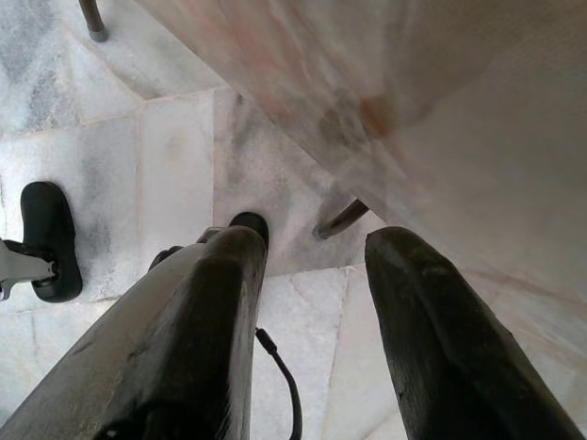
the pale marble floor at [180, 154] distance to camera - 24.1 in
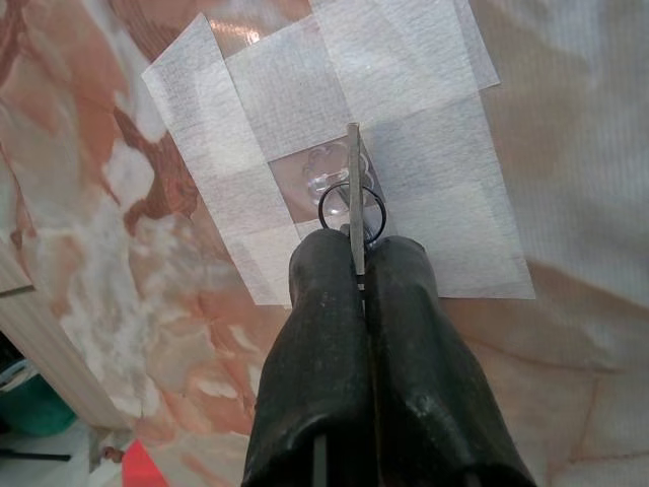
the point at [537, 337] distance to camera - 5.5 in
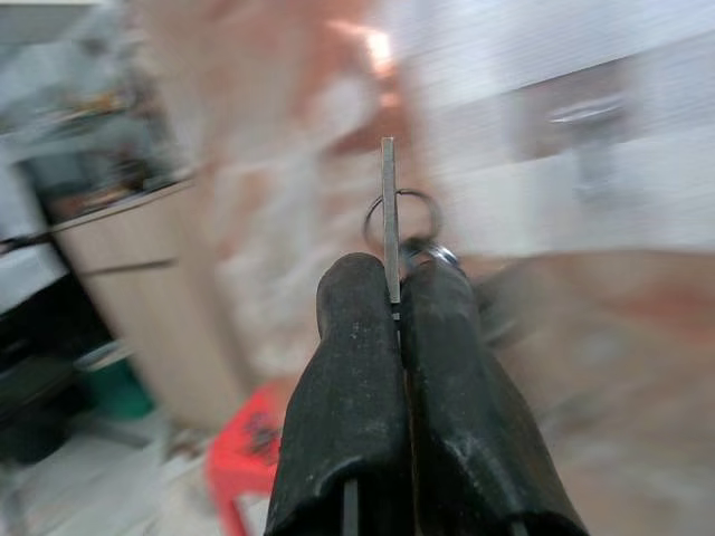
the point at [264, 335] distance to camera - 10.8 in
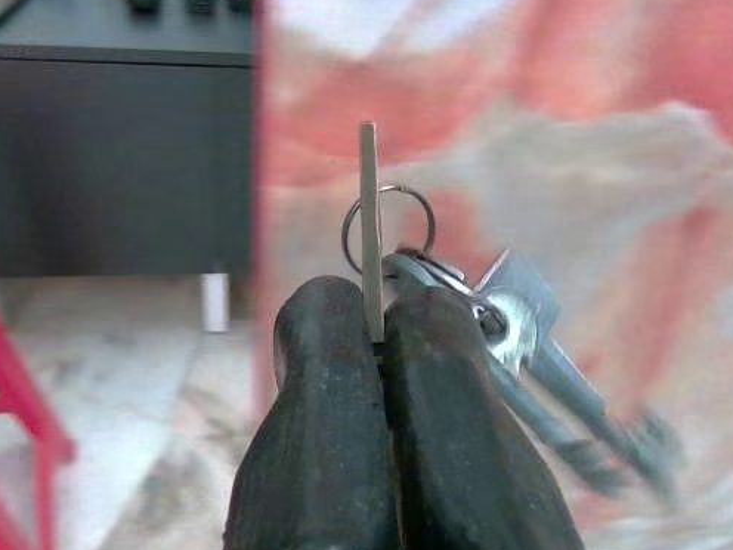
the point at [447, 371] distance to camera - 2.8 in
